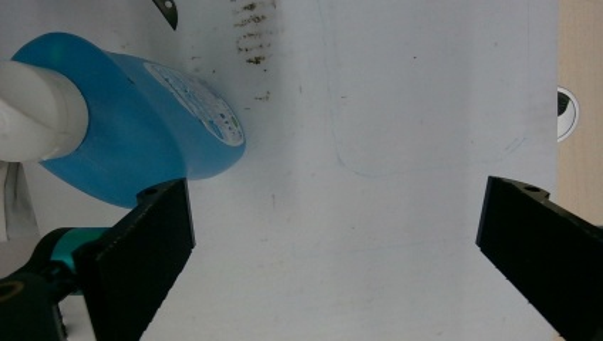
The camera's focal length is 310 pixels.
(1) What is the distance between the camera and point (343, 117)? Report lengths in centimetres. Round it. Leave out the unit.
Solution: 28
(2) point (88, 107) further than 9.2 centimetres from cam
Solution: yes
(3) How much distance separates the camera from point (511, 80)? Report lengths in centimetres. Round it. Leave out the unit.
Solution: 27
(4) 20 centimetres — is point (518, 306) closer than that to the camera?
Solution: no
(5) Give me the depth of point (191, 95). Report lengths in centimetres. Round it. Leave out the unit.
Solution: 21
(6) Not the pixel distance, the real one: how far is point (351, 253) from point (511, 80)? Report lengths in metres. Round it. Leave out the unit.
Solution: 0.21
